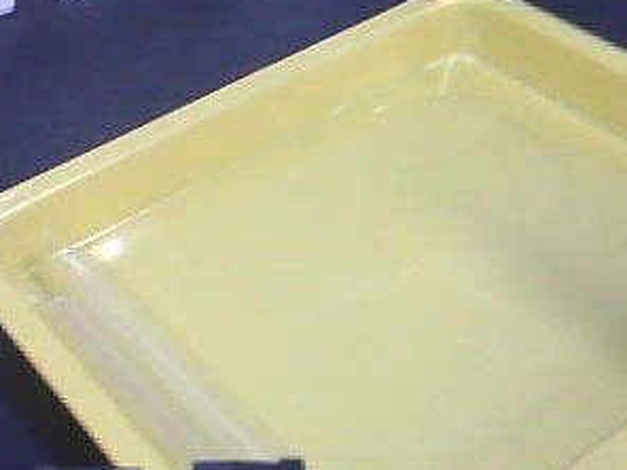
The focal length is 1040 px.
Of the spot at (363, 102) and the spot at (323, 358), the more remote from the camera is the spot at (363, 102).
For the spot at (189, 83) versus the spot at (62, 386), the deeper object is the spot at (189, 83).
Measured point to point, the spot at (62, 386) and the spot at (411, 176) are 21.5 centimeters apart.
The depth of the spot at (411, 176) is 52.2 centimeters.
The actual distance between the spot at (323, 358) and the spot at (168, 280) is close to 8.2 centimeters.
